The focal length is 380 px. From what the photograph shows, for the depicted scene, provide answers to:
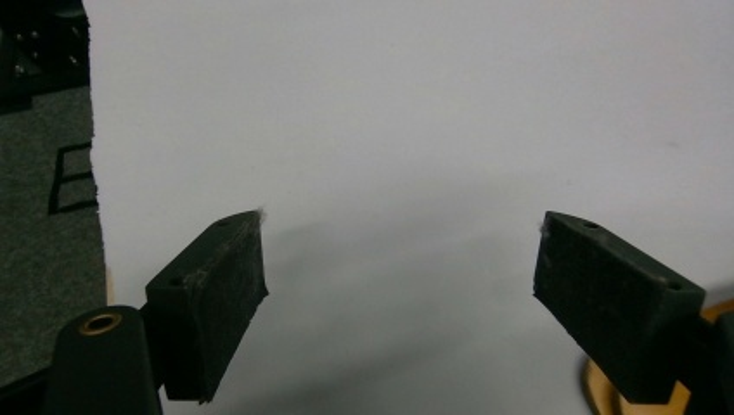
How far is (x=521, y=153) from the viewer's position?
15.9 centimetres

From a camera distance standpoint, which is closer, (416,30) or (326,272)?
(326,272)

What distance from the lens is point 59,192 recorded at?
3.064 feet

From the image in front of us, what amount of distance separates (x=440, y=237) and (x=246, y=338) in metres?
0.08

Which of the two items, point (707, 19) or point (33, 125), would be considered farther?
point (33, 125)

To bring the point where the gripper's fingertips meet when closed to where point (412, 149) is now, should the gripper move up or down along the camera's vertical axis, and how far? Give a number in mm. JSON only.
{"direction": "up", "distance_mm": 32}

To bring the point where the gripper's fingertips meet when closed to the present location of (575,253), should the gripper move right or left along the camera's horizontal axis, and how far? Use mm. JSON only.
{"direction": "right", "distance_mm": 37}

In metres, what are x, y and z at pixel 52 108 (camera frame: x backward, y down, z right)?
(-1.053, -0.282, -0.888)

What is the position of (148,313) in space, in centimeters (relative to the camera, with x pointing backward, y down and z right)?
(-6.4, 1.8, -3.8)

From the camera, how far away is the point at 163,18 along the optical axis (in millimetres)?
197

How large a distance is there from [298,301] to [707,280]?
0.480 ft

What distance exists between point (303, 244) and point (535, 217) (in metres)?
0.09

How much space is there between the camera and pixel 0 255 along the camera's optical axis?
85.4 cm

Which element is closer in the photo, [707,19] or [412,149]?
[412,149]

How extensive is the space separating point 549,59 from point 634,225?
0.09m

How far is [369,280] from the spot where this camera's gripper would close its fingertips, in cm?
2.8

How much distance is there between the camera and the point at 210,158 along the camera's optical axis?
0.16 m

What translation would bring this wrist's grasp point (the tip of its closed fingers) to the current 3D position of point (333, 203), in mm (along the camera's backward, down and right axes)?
(-34, -9, -23)

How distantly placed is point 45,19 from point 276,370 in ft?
4.50

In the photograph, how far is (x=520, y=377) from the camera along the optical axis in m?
0.12

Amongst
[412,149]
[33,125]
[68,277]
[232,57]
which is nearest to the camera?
[412,149]

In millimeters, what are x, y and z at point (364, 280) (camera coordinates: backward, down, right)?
(-133, 26, -1)

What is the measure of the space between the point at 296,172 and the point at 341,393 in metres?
0.08

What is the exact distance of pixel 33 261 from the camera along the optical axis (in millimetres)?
855

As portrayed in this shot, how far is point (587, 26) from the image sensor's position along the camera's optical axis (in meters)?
0.20

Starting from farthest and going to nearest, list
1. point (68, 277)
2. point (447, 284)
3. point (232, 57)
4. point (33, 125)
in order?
point (33, 125) → point (68, 277) → point (232, 57) → point (447, 284)

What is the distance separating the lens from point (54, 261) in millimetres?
857
